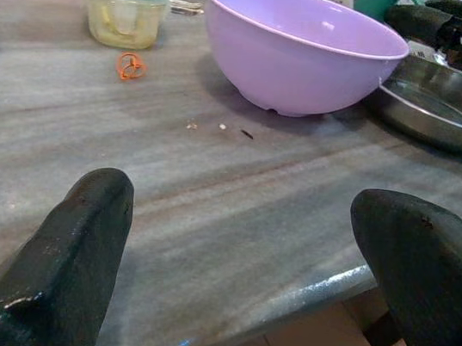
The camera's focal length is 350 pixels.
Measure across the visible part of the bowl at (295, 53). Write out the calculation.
Real size ≈ 11.8 cm
Edge pixels: (206, 24), (380, 82)
Apparent size = √((380 - 206)² + (82 - 24)²) = 183 px
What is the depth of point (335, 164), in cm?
22.2
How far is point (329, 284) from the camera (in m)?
0.152
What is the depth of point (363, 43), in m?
0.283
